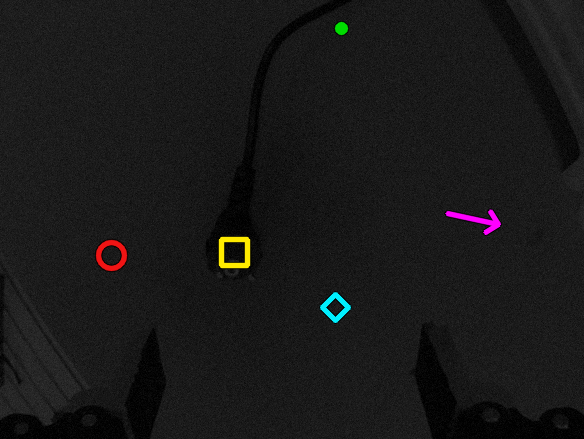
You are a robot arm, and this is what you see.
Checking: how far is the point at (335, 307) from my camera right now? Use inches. ~12.9 inches
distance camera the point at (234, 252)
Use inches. ~11.2 inches
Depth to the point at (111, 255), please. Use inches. ~12.5 inches
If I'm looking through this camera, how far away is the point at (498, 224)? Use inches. ~12.6 inches
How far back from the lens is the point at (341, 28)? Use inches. ~11.7 inches
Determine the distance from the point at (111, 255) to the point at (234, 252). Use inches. ~3.9 inches
